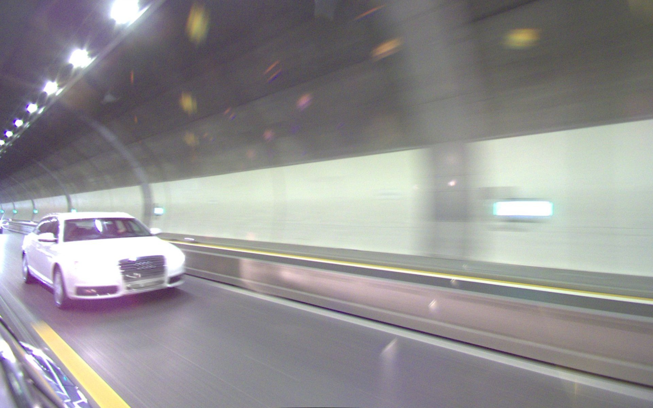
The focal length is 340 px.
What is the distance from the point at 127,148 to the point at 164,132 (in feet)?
17.3

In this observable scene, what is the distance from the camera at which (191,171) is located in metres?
17.8

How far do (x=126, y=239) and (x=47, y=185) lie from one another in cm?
4119

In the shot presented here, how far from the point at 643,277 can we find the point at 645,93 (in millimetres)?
3351

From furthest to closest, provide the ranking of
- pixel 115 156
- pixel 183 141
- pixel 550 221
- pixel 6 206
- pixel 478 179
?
pixel 6 206 > pixel 115 156 > pixel 183 141 > pixel 478 179 > pixel 550 221

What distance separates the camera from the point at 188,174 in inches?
713

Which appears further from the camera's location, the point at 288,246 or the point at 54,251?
the point at 288,246

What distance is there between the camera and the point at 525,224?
7935mm

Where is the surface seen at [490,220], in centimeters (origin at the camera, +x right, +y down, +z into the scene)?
(423, 44, 847)

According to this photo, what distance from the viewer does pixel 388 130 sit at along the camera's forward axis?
992 cm

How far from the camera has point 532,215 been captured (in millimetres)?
7850

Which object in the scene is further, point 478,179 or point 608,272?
point 478,179

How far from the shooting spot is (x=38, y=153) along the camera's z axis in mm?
30163

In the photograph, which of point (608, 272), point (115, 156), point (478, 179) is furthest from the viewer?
point (115, 156)

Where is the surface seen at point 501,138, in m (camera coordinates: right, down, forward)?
(4.32, -1.50, 8.12)

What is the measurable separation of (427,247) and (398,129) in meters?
3.34

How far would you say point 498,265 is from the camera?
307 inches

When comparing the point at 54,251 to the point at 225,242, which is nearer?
the point at 54,251

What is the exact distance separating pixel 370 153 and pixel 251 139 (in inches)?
214

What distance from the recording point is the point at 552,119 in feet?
24.3

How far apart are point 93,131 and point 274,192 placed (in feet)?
48.3

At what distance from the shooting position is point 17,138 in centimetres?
2746

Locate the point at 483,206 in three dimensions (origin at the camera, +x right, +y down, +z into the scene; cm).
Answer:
(410, 10, 860)
